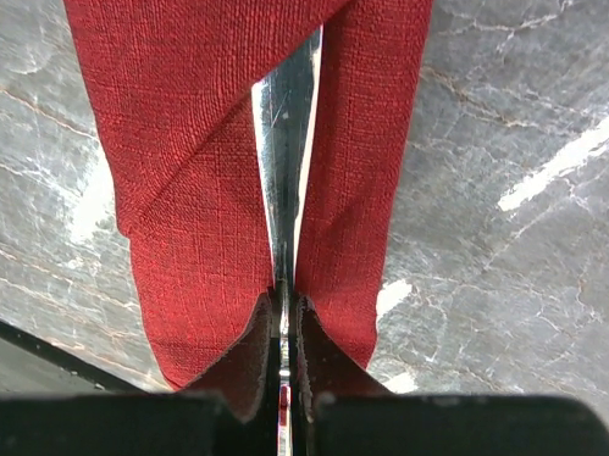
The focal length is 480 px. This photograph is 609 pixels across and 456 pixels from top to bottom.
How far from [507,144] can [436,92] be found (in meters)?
0.03

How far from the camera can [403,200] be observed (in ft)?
0.51

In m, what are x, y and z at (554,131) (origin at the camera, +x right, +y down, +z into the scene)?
(0.068, -0.026, 0.131)

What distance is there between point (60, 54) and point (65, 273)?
0.11m

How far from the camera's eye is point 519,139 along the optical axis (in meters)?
0.14

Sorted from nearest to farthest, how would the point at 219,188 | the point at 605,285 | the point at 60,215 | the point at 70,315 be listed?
1. the point at 219,188
2. the point at 605,285
3. the point at 60,215
4. the point at 70,315

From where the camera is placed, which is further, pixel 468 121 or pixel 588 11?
pixel 468 121

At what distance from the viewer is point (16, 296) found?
0.24m

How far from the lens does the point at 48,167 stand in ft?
0.58

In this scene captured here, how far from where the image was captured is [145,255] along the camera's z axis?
0.15 m

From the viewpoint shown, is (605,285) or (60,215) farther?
(60,215)

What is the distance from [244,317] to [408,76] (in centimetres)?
9.3

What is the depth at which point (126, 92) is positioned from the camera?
0.12 meters

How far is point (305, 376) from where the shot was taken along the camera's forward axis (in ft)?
0.28

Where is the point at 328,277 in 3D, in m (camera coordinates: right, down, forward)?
(0.007, 0.015, 0.146)

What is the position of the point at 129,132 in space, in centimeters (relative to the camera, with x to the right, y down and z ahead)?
(-4.6, -2.5, 12.4)

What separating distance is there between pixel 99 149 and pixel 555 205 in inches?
5.97

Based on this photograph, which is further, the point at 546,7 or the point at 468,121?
the point at 468,121

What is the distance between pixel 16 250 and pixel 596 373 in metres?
0.26

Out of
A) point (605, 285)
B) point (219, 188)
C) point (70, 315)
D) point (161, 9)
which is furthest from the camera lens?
point (70, 315)

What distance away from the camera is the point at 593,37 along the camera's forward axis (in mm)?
115

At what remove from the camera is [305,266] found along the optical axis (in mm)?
142

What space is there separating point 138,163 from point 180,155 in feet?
0.04
